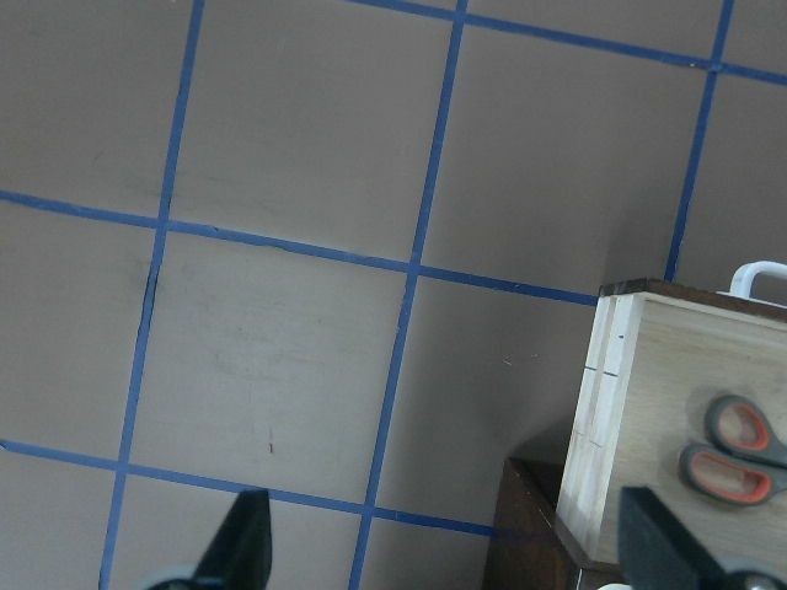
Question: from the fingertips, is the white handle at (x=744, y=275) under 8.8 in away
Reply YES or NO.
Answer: NO.

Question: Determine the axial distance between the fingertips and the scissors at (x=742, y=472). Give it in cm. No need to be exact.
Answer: 26

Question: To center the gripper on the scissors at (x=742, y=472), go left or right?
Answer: right

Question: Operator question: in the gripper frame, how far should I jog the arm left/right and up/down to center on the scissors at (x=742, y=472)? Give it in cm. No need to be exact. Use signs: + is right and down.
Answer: 25, 10

